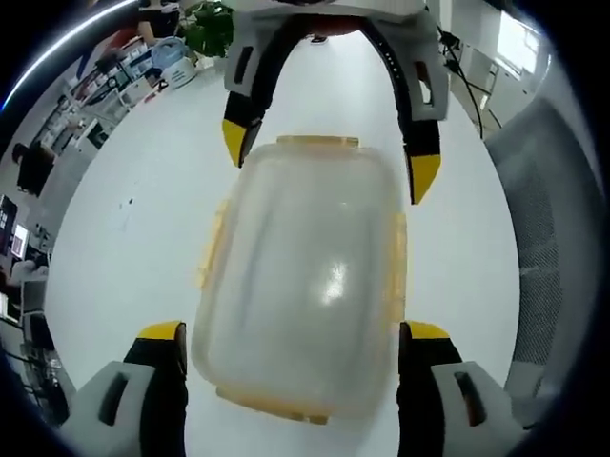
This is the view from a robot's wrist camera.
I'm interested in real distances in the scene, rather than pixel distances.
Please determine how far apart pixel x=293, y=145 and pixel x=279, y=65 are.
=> approximately 5.4 inches
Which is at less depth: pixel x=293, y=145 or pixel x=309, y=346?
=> pixel x=309, y=346
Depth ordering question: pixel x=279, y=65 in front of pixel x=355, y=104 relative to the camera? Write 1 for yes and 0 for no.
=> 1
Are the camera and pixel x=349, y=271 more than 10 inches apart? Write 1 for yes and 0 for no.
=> 0
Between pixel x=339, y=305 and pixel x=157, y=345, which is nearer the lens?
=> pixel x=157, y=345
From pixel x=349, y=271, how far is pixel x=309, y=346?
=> approximately 2.8 inches
